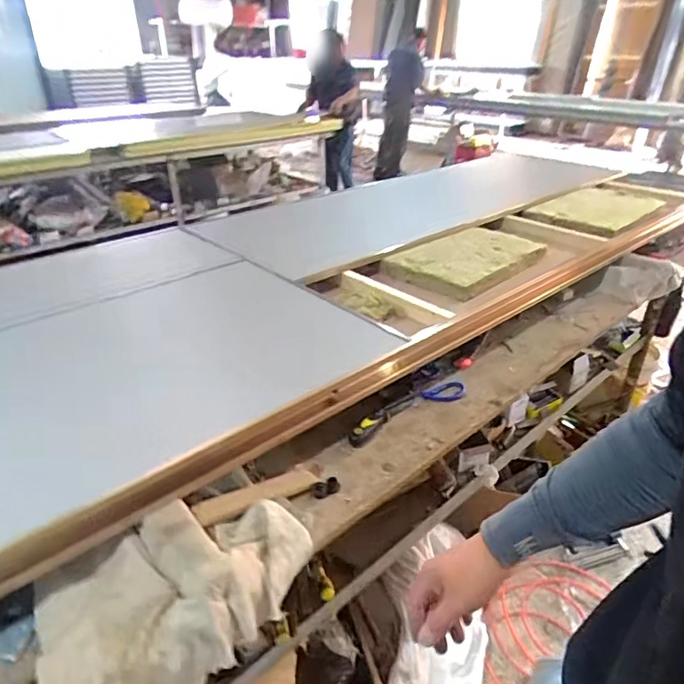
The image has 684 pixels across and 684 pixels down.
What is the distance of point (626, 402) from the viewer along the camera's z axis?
204.3 cm

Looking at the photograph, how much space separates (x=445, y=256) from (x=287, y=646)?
3.246 ft

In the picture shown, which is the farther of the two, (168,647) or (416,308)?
(416,308)

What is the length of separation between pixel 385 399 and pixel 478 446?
0.411m

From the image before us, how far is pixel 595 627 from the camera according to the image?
1.436 feet

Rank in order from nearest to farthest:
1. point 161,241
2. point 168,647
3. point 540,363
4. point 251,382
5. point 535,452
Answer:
1. point 168,647
2. point 540,363
3. point 161,241
4. point 251,382
5. point 535,452

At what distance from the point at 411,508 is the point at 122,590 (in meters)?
0.700

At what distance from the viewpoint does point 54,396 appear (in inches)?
48.84

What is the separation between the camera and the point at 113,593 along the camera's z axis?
652 millimetres

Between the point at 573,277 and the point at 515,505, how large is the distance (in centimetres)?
99.6

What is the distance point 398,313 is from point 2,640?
0.883m

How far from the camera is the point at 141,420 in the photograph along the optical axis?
4.663 ft

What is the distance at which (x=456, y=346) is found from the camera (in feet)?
3.668

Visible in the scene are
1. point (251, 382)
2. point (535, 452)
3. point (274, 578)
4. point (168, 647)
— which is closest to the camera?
point (168, 647)

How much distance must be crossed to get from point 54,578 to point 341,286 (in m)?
0.834

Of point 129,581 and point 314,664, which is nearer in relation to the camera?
point 129,581

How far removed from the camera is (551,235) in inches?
65.34

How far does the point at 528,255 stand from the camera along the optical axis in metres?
1.462

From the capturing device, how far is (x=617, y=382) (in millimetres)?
1988

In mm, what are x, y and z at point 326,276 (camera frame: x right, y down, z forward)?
(-38, -161, 1284)

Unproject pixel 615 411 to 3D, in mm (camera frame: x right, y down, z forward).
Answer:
(1071, 274, 2039)

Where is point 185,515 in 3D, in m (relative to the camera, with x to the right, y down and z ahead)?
(-0.217, 0.240, 0.719)

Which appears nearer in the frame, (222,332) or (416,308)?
(416,308)
